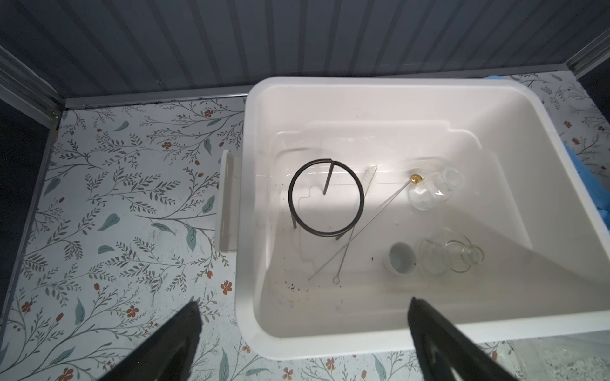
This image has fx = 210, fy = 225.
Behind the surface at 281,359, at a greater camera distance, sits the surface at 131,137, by 23.6 cm.
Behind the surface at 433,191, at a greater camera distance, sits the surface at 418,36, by 8.8 cm.
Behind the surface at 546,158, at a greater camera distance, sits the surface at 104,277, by 7.9 cm.
